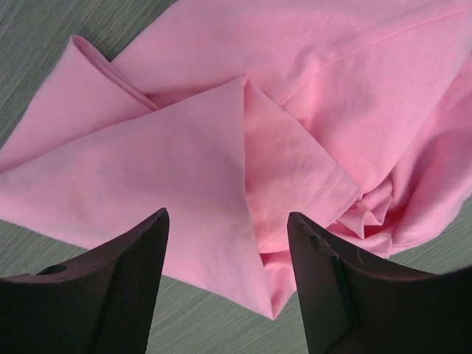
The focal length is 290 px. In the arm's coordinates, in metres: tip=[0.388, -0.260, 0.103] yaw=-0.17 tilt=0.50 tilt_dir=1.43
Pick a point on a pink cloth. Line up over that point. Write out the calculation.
Pink cloth: pixel (245, 113)
Spot straight below the gripper: (230, 198)
Gap right in the image ~ 0.008 m
Gap up in the image ~ 0.041 m
Image right, in the arm's axes = (cos(yaw), sin(yaw)) = (cos(-0.17), sin(-0.17)) = (0.986, -0.169)
Image up, in the arm's axes = (-sin(yaw), cos(yaw)) = (0.169, 0.986)
Move = gap right * image right + gap up * image up = 0.008 * (0.986, -0.169) + 0.041 * (0.169, 0.986) = (0.015, 0.039) m
Goal = tip + move = (0.388, -0.260) + (0.015, 0.039) = (0.403, -0.221) m
Length of the move = sqrt(0.015**2 + 0.039**2) = 0.042 m
Lined up before moving (within 0.02 m)? 0.042 >= 0.02, so no
